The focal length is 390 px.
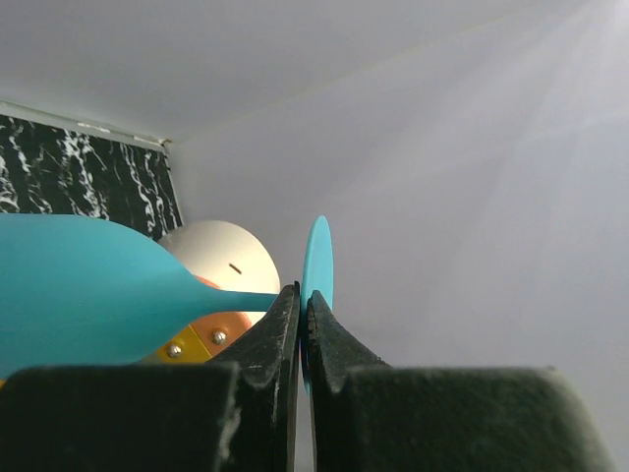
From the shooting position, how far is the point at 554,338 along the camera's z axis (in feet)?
2.265

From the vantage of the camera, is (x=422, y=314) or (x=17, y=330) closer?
(x=17, y=330)

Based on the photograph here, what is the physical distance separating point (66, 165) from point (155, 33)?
0.860 ft

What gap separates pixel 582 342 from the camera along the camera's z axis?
2.218 feet

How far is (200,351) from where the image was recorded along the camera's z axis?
21.58 inches

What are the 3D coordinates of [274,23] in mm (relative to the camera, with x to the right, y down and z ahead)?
(-50, -331, 587)

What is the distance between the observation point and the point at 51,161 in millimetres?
598

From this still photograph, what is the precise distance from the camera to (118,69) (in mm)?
586

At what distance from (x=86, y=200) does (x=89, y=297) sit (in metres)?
0.573

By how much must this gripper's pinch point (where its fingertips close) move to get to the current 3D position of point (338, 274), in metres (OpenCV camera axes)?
(0.069, 0.058, 0.674)

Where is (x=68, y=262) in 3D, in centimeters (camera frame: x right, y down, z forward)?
(-9.6, 0.9, 15.4)

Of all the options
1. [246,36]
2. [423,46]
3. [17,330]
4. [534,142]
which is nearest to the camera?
[17,330]

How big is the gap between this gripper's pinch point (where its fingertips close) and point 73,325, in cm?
9.2

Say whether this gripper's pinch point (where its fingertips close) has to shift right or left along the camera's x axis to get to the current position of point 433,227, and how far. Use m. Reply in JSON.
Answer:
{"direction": "right", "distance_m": 0.250}

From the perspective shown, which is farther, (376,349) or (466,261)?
(376,349)

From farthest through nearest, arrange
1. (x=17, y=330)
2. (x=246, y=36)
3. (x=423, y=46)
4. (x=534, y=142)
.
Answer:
(x=423, y=46)
(x=534, y=142)
(x=246, y=36)
(x=17, y=330)

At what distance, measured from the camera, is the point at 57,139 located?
2.035 ft

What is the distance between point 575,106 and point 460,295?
0.391 m

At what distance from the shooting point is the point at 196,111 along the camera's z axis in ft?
2.629

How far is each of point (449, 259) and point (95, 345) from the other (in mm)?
692

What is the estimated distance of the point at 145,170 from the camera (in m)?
0.810

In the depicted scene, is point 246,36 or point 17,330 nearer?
point 17,330

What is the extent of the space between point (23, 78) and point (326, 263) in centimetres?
59.7

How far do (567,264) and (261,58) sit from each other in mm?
652

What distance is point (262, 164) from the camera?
874 millimetres

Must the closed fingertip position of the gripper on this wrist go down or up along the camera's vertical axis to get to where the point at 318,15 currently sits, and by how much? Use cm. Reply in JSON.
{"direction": "up", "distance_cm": 36.6}

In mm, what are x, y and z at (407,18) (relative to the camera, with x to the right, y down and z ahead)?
(172, -378, 653)
